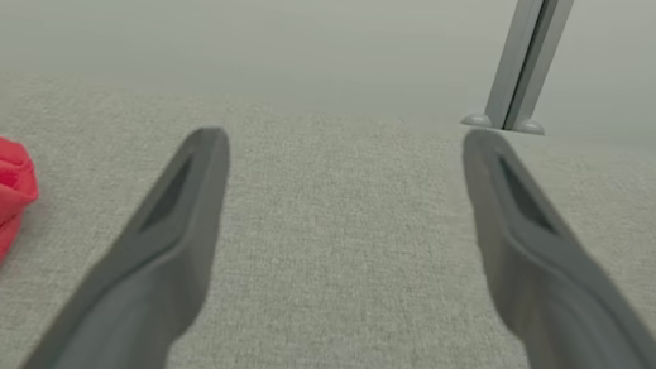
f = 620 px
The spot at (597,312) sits 0.070 m from the camera.
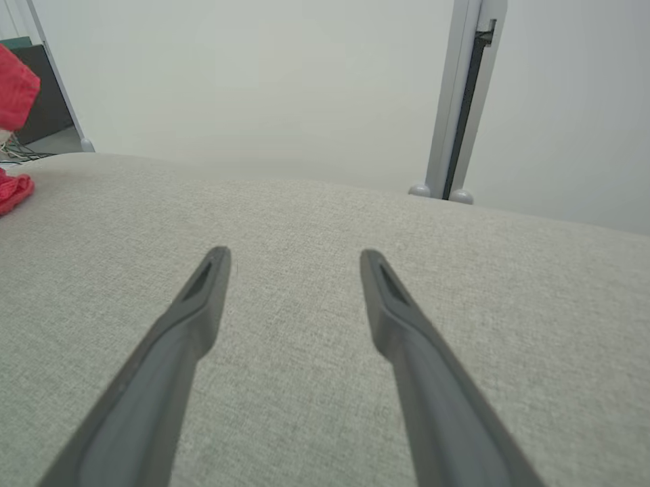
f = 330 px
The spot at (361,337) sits 0.182 m from the camera.
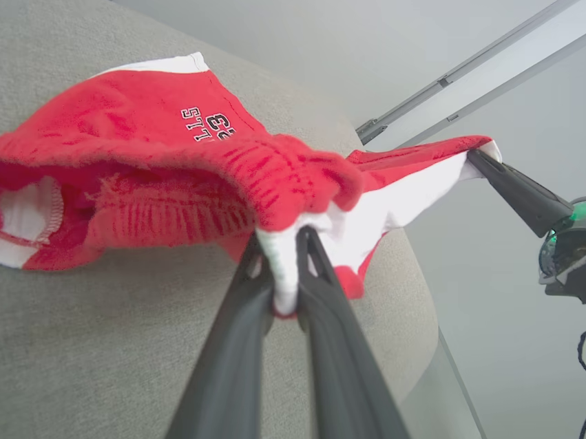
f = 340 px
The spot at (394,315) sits 0.414 m from the camera.
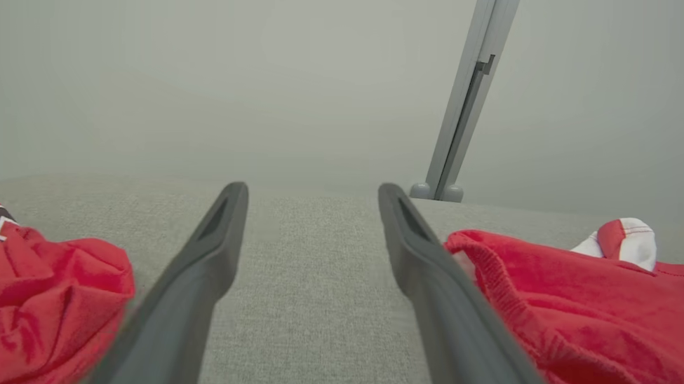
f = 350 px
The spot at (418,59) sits 0.581 m from the camera.
